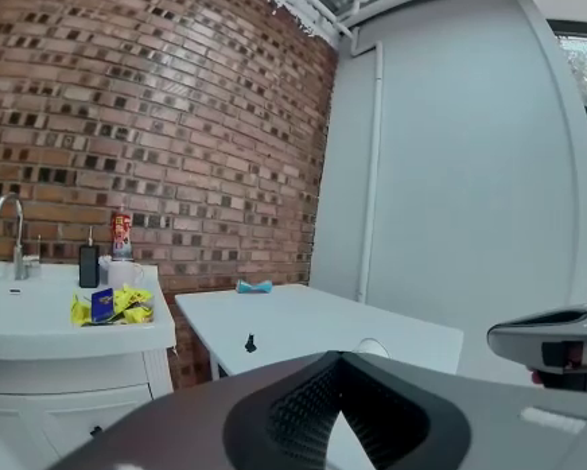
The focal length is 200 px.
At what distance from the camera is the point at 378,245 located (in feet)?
3.093

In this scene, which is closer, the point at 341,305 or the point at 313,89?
the point at 341,305

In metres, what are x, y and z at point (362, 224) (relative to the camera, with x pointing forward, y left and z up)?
(1.030, -0.364, 0.061)

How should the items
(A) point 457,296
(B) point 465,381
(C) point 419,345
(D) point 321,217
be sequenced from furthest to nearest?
(D) point 321,217 → (A) point 457,296 → (C) point 419,345 → (B) point 465,381

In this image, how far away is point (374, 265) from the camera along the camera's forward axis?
3.106 feet

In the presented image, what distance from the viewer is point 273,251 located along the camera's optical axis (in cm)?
111.9

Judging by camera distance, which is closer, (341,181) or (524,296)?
(524,296)

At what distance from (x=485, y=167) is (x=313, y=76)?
119.2 cm

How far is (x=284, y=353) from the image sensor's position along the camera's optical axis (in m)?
0.384

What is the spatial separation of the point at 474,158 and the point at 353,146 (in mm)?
676

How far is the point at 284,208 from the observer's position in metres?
1.148

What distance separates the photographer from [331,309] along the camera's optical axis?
69.2 cm

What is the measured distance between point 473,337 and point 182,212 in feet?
4.282

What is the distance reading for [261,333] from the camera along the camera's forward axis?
0.472 meters

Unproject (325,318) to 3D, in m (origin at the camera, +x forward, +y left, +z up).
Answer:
(0.595, -0.092, -0.261)

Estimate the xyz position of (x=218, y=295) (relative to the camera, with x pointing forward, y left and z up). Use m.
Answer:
(0.737, 0.282, -0.219)

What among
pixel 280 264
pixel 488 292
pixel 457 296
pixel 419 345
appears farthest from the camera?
pixel 280 264

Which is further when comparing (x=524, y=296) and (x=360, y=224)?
(x=360, y=224)

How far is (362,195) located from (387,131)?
15.09 inches

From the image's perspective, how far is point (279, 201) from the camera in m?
1.123

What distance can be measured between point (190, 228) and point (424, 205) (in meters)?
1.022

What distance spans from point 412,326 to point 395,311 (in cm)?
33.1

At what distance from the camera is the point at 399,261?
85.1 centimetres
